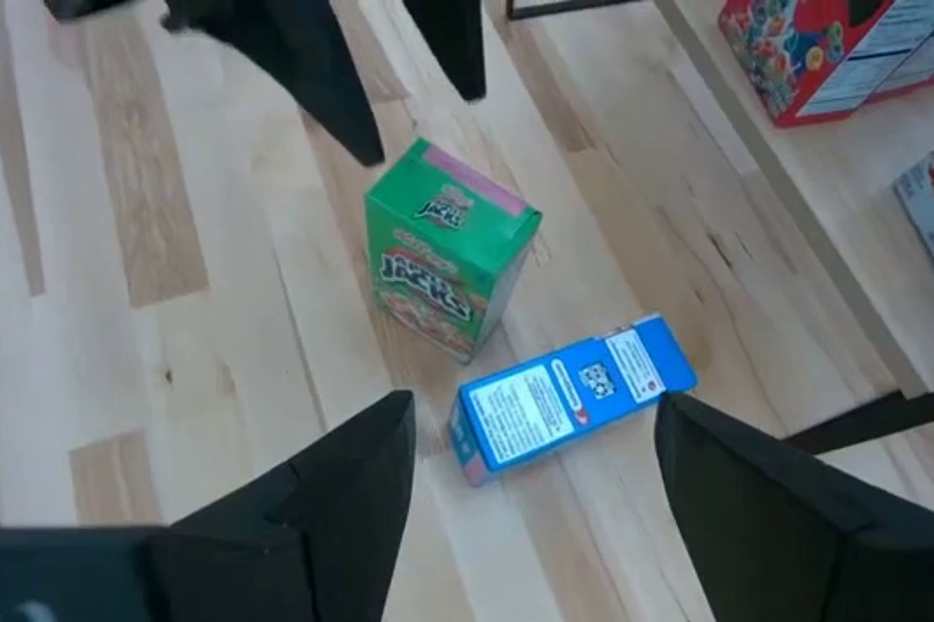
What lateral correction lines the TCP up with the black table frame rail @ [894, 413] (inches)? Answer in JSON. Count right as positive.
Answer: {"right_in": 6.5}
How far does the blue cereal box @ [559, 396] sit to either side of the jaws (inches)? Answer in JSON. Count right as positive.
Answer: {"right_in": 1.0}
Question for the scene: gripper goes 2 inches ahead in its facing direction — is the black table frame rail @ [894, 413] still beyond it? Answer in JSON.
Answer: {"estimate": true}
